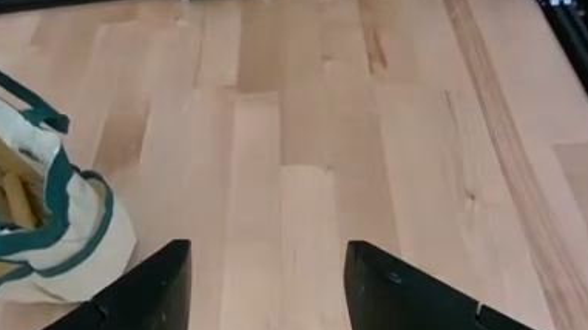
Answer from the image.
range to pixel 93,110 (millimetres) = 537
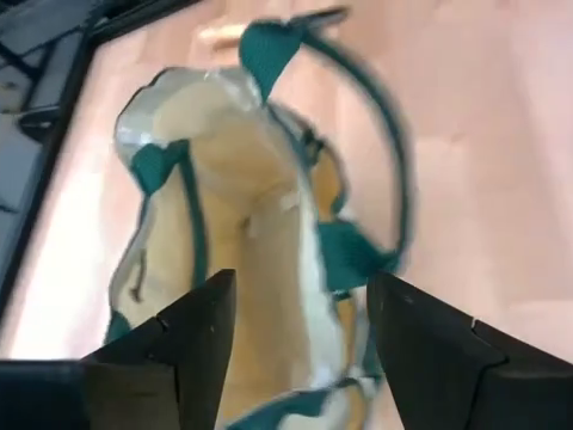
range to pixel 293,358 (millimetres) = 273
